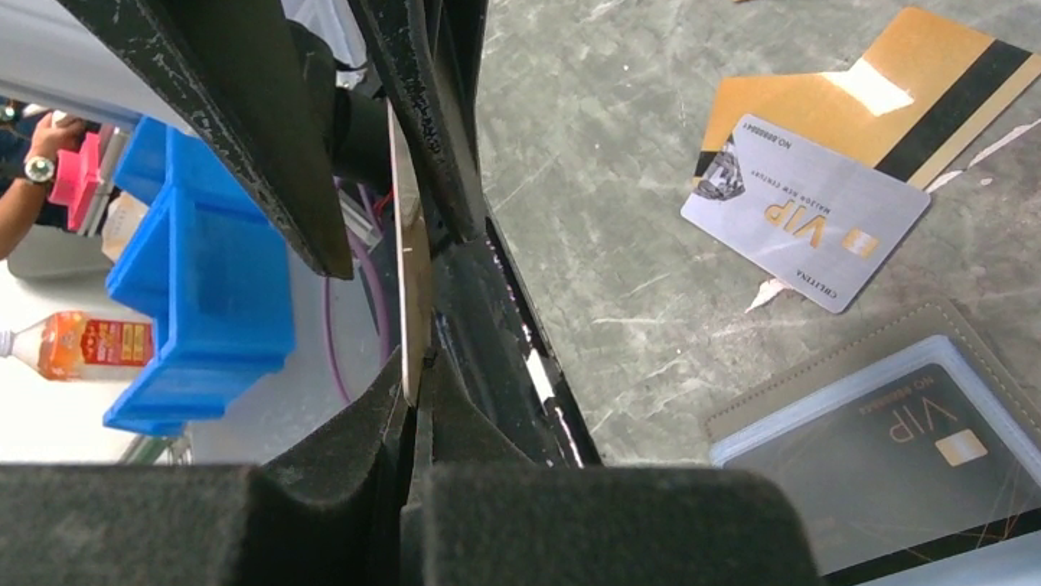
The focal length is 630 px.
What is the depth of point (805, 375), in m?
0.247
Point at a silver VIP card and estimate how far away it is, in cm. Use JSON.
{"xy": [805, 212], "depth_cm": 25.9}
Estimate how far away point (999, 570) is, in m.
0.191
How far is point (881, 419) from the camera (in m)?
0.215
